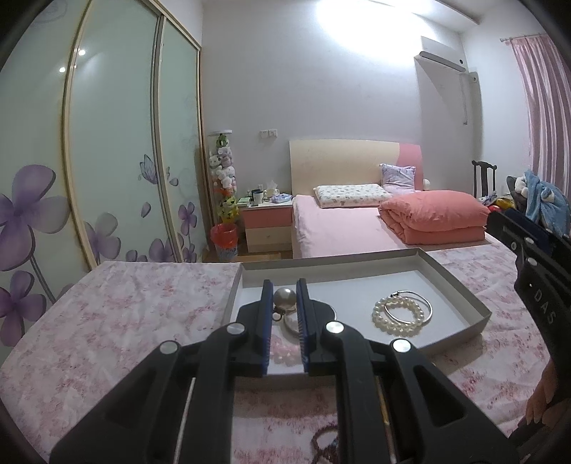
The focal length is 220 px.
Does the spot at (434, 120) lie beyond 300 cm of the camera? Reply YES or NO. NO
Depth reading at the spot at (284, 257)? Approx. 196 cm
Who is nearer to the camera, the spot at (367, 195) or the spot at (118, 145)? The spot at (118, 145)
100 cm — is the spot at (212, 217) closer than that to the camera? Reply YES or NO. NO
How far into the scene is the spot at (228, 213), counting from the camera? Approx. 204 cm
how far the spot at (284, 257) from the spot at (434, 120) Approx. 237 cm
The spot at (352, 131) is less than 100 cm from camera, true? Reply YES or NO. NO
